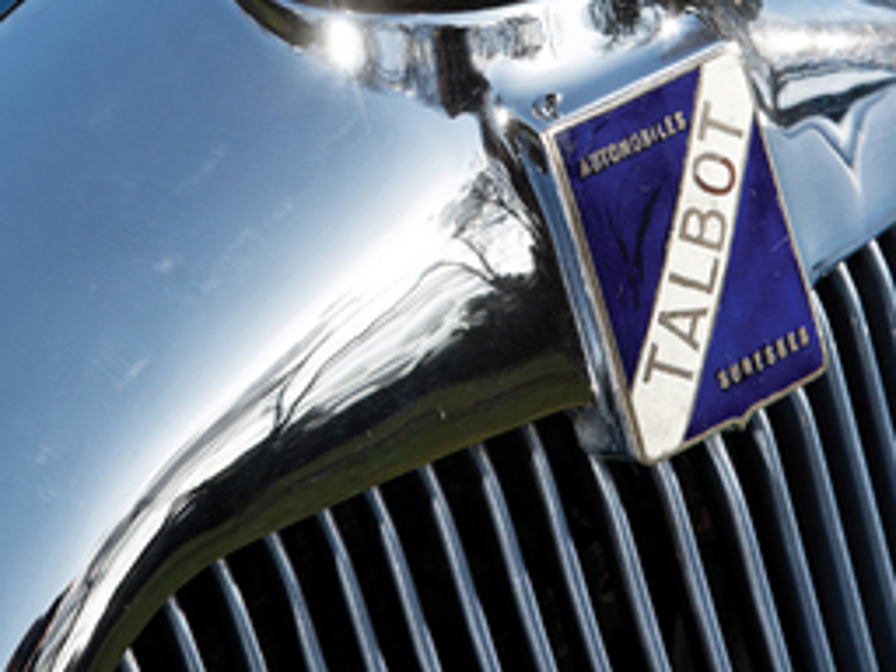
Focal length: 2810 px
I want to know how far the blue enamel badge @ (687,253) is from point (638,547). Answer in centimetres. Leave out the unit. 5.8
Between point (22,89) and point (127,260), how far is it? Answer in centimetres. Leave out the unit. 4.0
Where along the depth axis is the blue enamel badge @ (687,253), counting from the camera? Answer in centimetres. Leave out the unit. 50.5
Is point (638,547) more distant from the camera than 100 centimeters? No.
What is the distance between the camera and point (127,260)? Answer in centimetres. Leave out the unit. 48.0
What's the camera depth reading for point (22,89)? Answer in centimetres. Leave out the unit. 49.7
